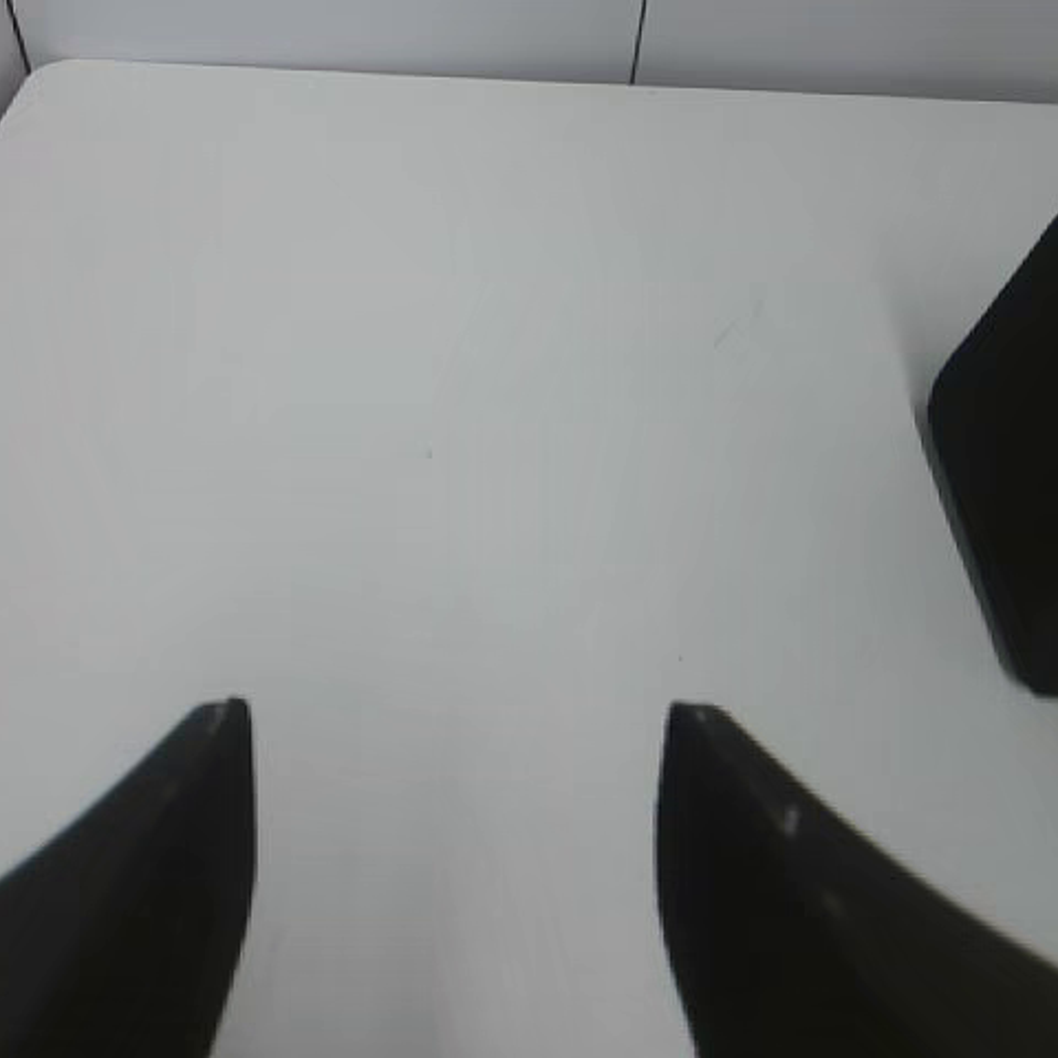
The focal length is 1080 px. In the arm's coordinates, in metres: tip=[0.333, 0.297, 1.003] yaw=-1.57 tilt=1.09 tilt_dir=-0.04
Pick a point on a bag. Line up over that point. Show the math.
Bag: pixel (1048, 483)
Going straight down, the gripper lands: below the picture
Offset right in the picture ~ 0.205 m
Offset up in the picture ~ 0.187 m
Picture right, in the arm's axes = (cos(yaw), sin(yaw)) = (cos(-1.57), sin(-1.57)) = (0.001, -1.000)
Picture up, in the arm's axes = (-sin(yaw), cos(yaw)) = (1.000, 0.001)
Move = offset right * picture right + offset up * picture up = 0.205 * (0.001, -1.000) + 0.187 * (1.000, 0.001) = (0.187, -0.205) m
New position = tip + move = (0.333, 0.297) + (0.187, -0.205) = (0.520, 0.092) m
Distance to move = sqrt(0.187**2 + (-0.205)**2) = 0.277 m
Lined up already (within 0.02 m)? 0.277 >= 0.02, so no
